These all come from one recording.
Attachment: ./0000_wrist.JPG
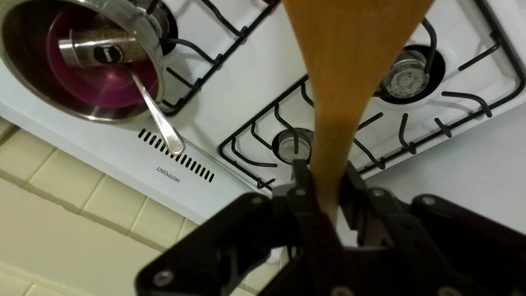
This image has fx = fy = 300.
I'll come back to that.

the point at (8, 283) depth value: 38 cm.
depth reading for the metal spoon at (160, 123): 38 cm.
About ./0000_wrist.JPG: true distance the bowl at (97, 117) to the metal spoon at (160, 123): 9 cm.
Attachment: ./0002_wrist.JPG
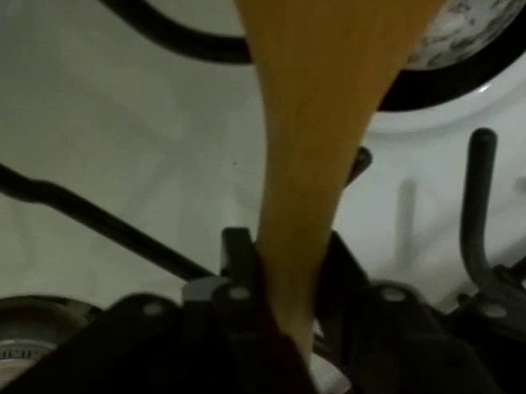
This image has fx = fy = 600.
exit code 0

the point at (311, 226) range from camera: 14 cm.
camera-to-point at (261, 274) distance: 15 cm.
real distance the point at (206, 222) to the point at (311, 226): 9 cm.
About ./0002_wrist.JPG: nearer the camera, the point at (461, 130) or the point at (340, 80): The point at (340, 80).
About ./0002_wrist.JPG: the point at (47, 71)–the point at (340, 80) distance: 10 cm.
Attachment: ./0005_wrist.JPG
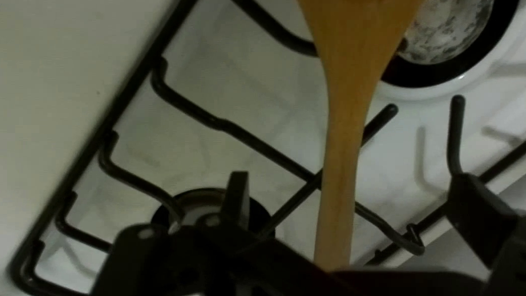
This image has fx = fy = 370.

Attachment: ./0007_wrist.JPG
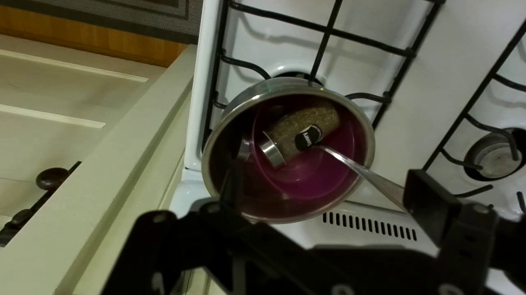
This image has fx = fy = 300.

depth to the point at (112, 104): 98 cm.
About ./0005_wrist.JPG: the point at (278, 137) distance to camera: 25 cm.
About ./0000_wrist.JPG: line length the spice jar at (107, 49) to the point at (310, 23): 31 cm.
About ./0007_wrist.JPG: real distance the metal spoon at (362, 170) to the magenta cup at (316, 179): 5 cm.
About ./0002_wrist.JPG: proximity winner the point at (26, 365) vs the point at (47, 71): The point at (47, 71).
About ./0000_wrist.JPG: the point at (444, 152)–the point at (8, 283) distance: 69 cm.
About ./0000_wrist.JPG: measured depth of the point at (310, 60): 11 cm.
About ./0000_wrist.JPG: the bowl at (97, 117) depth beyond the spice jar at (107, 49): 6 cm.
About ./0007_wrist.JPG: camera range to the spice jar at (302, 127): 30 cm.
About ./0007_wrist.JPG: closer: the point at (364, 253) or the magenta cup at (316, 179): The point at (364, 253).
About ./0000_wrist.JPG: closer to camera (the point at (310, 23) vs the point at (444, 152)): The point at (310, 23).
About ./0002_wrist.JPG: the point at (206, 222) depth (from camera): 22 cm.
